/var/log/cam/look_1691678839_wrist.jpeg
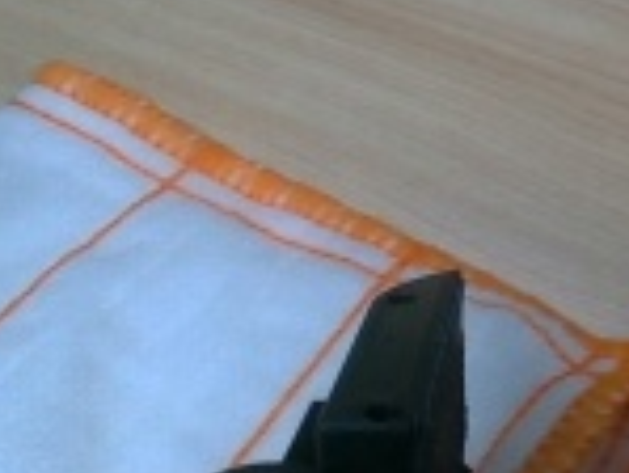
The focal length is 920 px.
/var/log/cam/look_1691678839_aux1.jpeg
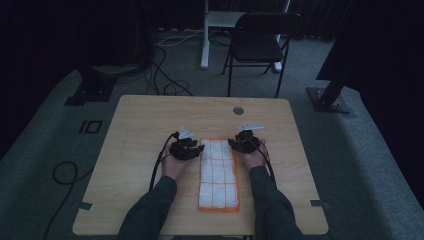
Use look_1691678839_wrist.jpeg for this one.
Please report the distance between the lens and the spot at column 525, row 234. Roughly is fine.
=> 0.15 m.
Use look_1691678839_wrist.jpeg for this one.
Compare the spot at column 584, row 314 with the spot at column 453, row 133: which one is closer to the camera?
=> The spot at column 584, row 314.
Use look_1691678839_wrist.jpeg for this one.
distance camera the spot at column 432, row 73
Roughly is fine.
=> 0.18 m.
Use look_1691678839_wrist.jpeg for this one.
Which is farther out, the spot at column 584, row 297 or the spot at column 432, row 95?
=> The spot at column 432, row 95.
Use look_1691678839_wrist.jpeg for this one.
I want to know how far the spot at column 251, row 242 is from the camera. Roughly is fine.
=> 0.15 m.
